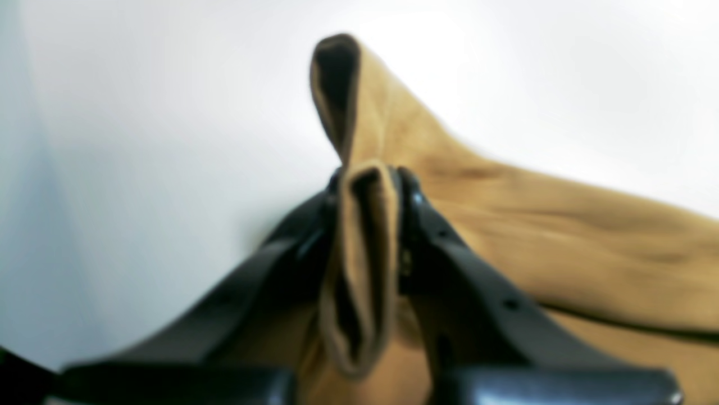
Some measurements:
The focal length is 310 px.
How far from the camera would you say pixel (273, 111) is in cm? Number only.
16.7
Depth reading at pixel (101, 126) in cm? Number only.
15.3
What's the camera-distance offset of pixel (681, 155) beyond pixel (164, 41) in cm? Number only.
4.8
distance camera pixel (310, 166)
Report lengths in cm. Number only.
16.8
